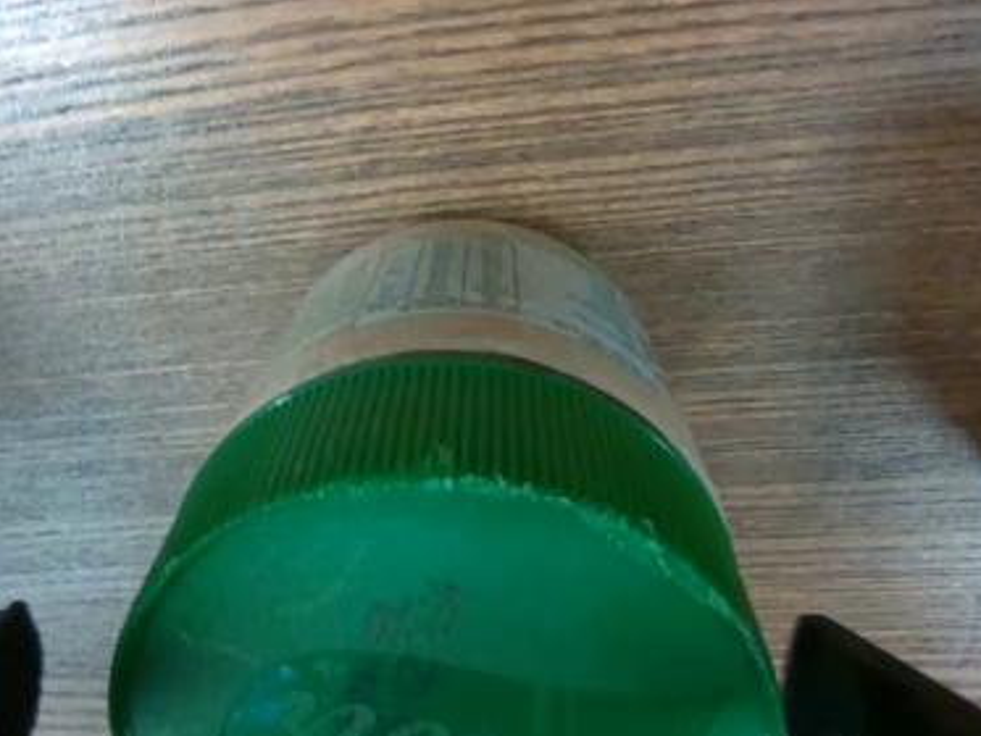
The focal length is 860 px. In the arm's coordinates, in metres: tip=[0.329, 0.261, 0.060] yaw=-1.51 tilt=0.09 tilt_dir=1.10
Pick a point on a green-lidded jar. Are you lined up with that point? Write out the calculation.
Green-lidded jar: pixel (437, 637)
Where the gripper would land: (407, 655)
Gap right in the picture ≈ 0.004 m
Gap up in the picture ≈ 0.015 m
Picture right, in the arm's axes = (cos(yaw), sin(yaw)) = (cos(-1.51), sin(-1.51)) = (0.061, -0.998)
Picture up, in the arm's axes = (-sin(yaw), cos(yaw)) = (0.998, 0.061)
Move = gap right × picture right + gap up × picture up = 0.004 × (0.061, -0.998) + 0.015 × (0.998, 0.061) = (0.015, -0.003) m
Goal = tip + move = (0.329, 0.261) + (0.015, -0.003) = (0.344, 0.258) m
Distance to move = √(0.015² + (-0.003)²) = 0.015 m
Lined up (within 0.02 m)? 0.015 < 0.02, so yes
